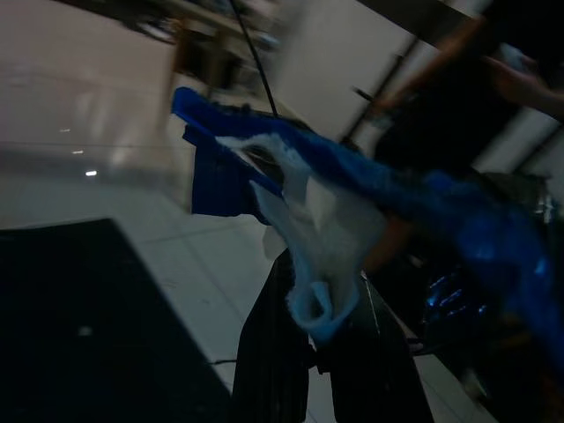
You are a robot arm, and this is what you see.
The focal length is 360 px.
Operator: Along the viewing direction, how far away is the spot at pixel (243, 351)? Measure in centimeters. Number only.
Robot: 7.1
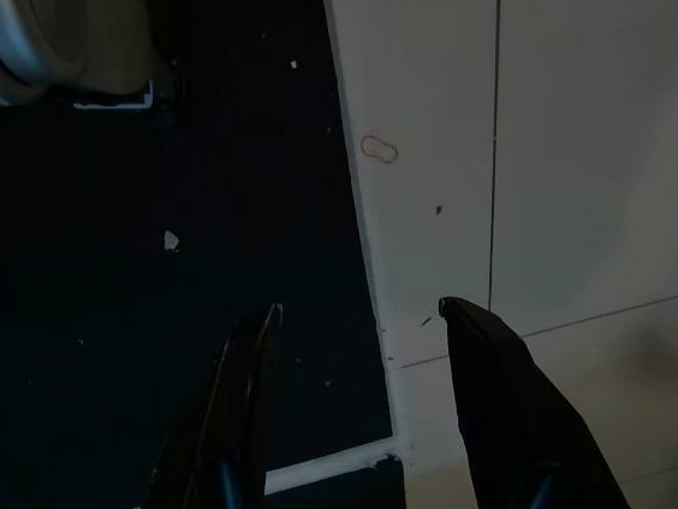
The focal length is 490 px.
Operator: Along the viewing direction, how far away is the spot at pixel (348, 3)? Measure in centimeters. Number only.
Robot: 46.9
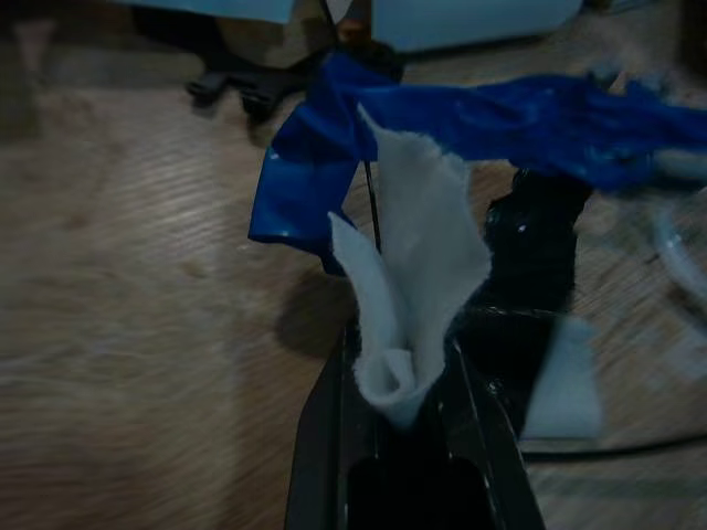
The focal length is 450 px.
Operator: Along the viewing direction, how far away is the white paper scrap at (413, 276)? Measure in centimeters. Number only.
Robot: 7.7
